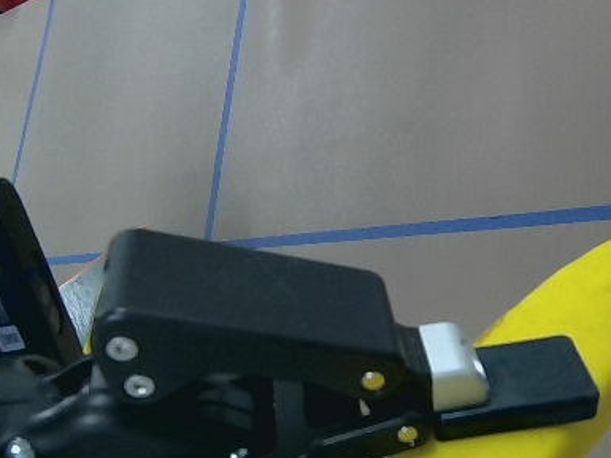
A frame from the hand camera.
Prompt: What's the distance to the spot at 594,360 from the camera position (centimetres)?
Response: 17.8 cm

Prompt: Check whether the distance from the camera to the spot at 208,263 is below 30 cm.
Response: Yes

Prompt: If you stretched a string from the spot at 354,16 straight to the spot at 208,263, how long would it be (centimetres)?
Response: 55.3 cm

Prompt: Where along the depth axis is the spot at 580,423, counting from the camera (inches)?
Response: 6.6 in

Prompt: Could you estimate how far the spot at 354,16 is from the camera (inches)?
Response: 26.1 in

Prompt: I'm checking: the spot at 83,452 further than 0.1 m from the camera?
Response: Yes

